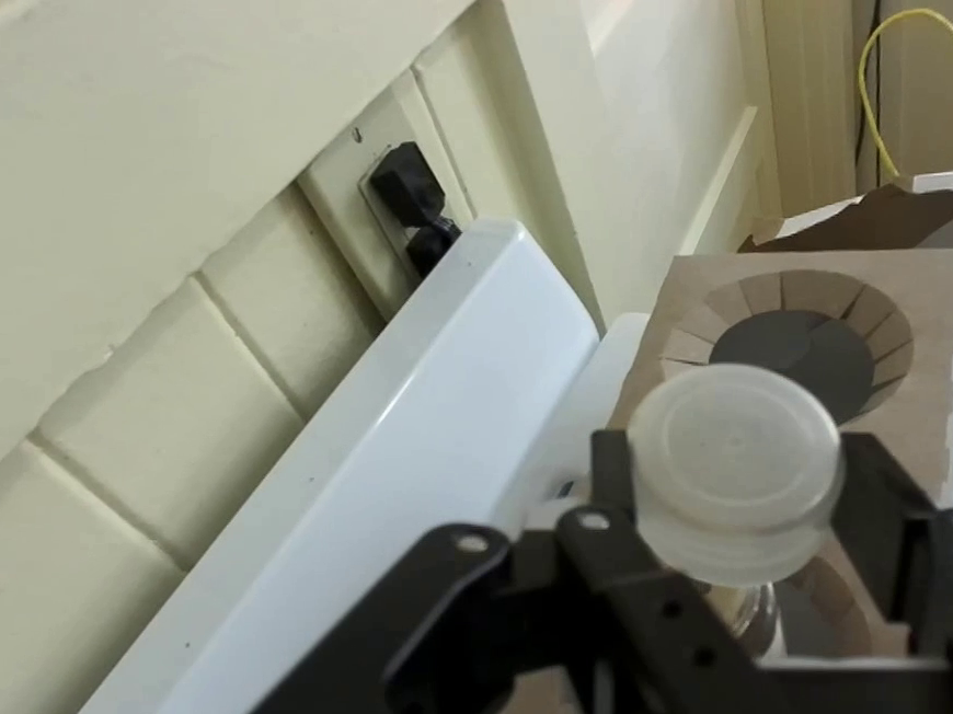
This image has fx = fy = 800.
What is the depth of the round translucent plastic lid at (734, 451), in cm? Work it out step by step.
Actual size ≈ 4.7 cm
Endpoints: (724, 364), (751, 588)
Size in pixels = √((751 - 724)² + (588 - 364)²) = 226 px
Distance from the camera = focal length × actual size / size in pixels = 800 × 4.7 / 226 = 16.6 cm
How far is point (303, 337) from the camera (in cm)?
37.2
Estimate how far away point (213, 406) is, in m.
0.332
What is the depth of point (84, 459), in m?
0.285
